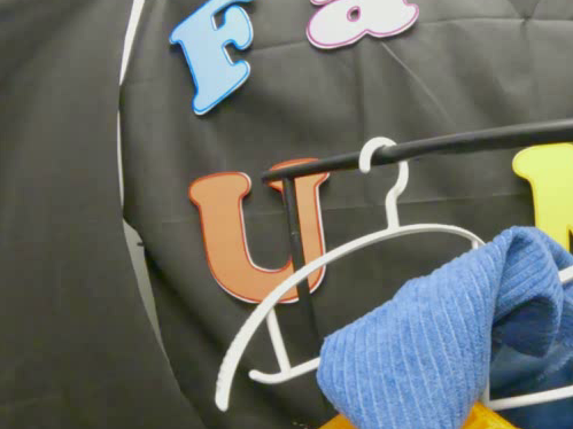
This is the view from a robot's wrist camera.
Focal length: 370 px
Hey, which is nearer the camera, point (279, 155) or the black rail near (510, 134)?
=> The black rail near (510, 134).
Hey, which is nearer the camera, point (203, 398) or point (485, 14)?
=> Point (485, 14).
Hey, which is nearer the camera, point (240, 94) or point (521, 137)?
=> Point (521, 137).
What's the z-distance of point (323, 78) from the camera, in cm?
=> 63.2 cm.
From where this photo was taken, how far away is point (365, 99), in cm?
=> 60.4 cm.
